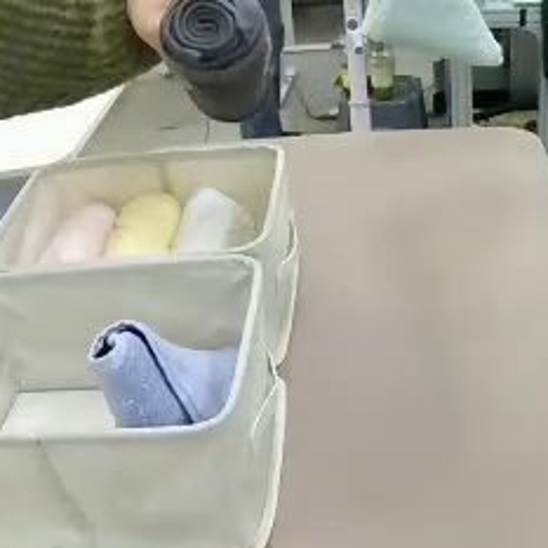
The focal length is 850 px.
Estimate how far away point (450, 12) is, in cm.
101.8
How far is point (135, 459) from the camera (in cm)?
55.9
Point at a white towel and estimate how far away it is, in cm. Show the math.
Pixel: (215, 212)
Endpoints: (182, 219), (250, 219)
Span in pixels = 250 - 182 = 68 px
True span ≈ 7.7 cm
Distance from the camera = focal length × true span / span in pixels = 850 × 7.7 / 68 = 96.2 cm
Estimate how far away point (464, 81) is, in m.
2.520
